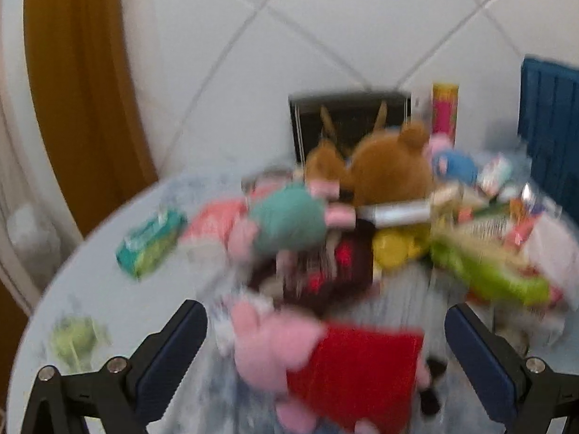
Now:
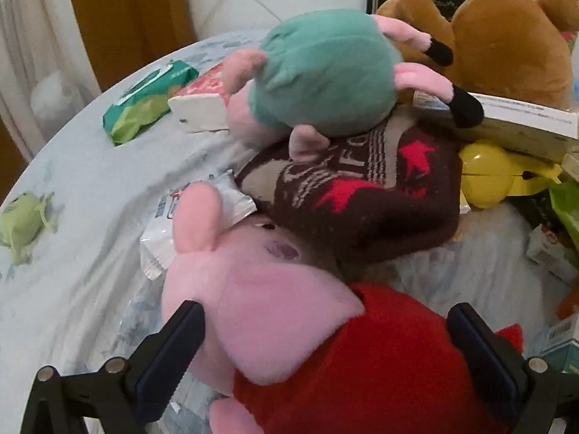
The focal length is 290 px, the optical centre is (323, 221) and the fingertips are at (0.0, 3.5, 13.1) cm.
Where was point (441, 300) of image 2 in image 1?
[381, 325]
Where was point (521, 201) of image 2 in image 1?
[420, 255]
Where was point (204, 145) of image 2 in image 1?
[213, 271]
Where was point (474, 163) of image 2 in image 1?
[381, 247]
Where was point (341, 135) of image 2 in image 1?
[303, 254]
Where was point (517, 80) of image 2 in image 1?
[394, 191]
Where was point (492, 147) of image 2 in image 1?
[390, 233]
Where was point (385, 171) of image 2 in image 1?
[331, 267]
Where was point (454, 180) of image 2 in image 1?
[368, 263]
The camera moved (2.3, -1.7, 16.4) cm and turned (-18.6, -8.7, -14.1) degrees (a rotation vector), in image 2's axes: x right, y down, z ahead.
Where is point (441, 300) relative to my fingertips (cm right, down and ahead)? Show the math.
In image 1: (381, 325)
Lens distortion: too large to triangulate
Depth ≈ 17.7 cm
Right of the camera ≈ 7.9 cm
Down from the camera ≈ 5.3 cm
From the fingertips = (right, down, depth) - fingertips = (7.9, 5.3, 17.7) - (0.0, 3.5, 13.1) = (7.9, 1.8, 4.6) cm
Between the fingers? no
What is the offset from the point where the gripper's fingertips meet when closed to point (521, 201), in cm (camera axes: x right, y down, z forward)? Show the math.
In image 1: (420, 255)
Lens distortion: too large to triangulate
Depth ≈ 21.2 cm
Right of the camera ≈ 17.6 cm
Down from the camera ≈ -1.8 cm
From the fingertips = (right, down, depth) - fingertips = (17.6, -1.8, 21.2) - (0.0, 3.5, 13.1) = (17.6, -5.3, 8.1) cm
Between the fingers? no
